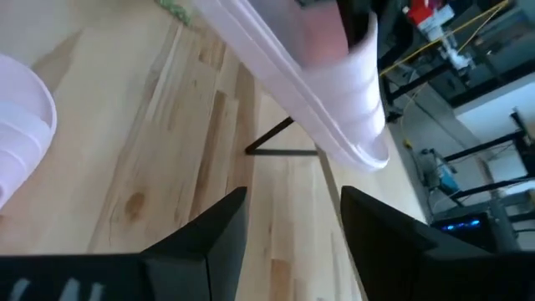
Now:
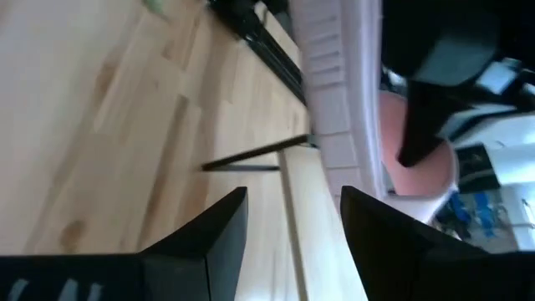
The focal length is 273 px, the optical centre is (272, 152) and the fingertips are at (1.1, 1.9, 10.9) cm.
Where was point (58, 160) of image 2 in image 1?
[120, 145]
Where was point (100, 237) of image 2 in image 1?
[158, 206]
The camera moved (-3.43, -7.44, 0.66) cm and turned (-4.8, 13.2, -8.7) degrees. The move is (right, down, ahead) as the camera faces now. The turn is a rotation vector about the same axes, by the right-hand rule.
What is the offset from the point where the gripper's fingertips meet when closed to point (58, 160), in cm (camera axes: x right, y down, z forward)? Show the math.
Same point in image 1: (120, 145)
Lens distortion: small
With the camera's turn undone = (120, 145) rotated by (4.8, -13.2, 8.7) degrees = (27, 86)
Parallax in y = 86 - 160 = -74 px
Pixels from centre = 86 - 152 = -66 px
Depth = (focal length * move down - pixels from centre * move ahead) / parallax = (273 * (-7.44) - (-66) * 0.66) / (-74) = (-2031.12 - (-43.56)) / (-74) = -1987.56 / (-74) = 26.9 cm
Right of the camera: about -21.4 cm
Down from the camera: about 0.9 cm
From the fingertips = (right, down, depth) - fingertips = (-21.4, 0.9, 26.9) - (1.1, 1.9, 10.9) = (-22.5, -1.0, 16.0) cm
Between the fingers? no
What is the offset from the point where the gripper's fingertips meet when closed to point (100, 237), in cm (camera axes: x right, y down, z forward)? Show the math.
Same point in image 1: (158, 206)
Lens distortion: small
With the camera's turn undone = (158, 206) rotated by (4.8, -13.2, 8.7) degrees = (70, 163)
Parallax in y = 163 - 237 = -74 px
Pixels from centre = 163 - 152 = 11 px
Depth = (focal length * move down - pixels from centre * move ahead) / parallax = (273 * (-7.44) - 11 * 0.66) / (-74) = (-2031.12 - 7.26) / (-74) = -2038.38 / (-74) = 27.5 cm
Right of the camera: about -17.5 cm
Down from the camera: about 8.7 cm
From the fingertips = (right, down, depth) - fingertips = (-17.5, 8.7, 27.5) - (1.1, 1.9, 10.9) = (-18.6, 6.8, 16.6) cm
Between the fingers? no
